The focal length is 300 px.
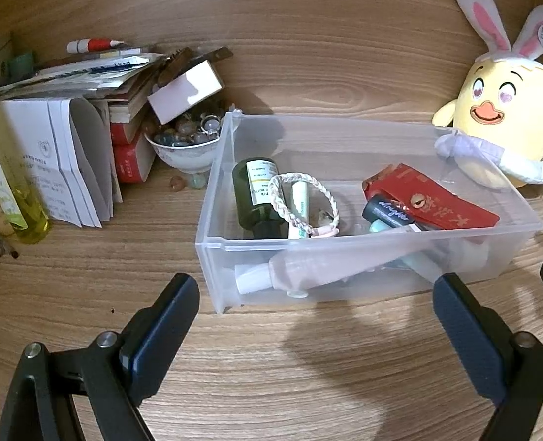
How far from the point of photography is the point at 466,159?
0.276m

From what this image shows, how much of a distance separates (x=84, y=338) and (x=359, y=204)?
0.282 m

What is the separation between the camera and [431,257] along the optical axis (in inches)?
7.31

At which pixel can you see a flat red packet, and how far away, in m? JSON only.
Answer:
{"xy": [435, 204], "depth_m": 0.251}

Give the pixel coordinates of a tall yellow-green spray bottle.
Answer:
[2,150]

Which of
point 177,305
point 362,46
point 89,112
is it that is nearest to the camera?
point 177,305

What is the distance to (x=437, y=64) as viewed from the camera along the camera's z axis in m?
0.327

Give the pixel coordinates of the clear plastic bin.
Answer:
(372, 273)

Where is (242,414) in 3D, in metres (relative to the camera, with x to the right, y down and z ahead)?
(-0.022, 0.121, 0.161)

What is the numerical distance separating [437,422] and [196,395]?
15.7 centimetres

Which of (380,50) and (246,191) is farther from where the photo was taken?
(380,50)

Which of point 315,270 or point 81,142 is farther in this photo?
point 81,142

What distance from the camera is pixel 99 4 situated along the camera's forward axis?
246mm

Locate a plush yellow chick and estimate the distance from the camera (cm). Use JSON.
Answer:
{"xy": [509, 121], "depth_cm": 24.4}

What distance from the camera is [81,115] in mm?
205

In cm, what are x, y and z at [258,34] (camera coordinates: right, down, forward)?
(-2.1, -21.2, 30.1)

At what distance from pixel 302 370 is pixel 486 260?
0.166m

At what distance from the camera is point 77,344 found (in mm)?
183

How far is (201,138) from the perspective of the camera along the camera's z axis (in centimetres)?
28.3

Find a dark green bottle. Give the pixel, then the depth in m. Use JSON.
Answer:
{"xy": [255, 200], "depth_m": 0.233}

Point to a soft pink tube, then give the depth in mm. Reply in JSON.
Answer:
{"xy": [332, 268], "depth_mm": 186}

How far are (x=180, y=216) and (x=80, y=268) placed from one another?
0.112 meters

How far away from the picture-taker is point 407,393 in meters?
0.164
